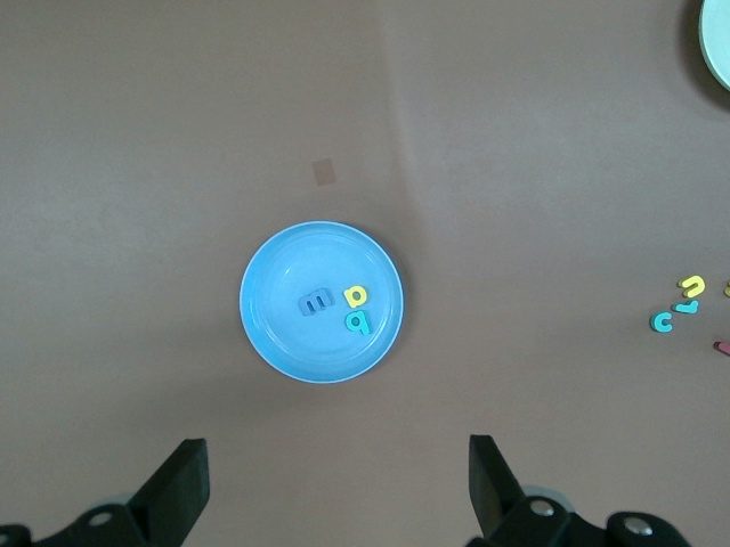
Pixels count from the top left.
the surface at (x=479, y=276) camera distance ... 54.8 cm.
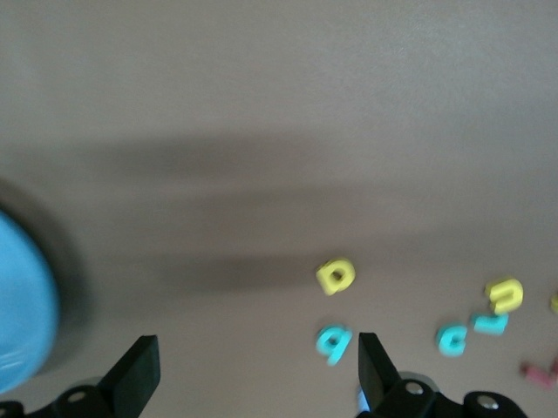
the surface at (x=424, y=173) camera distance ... 24.8 cm.
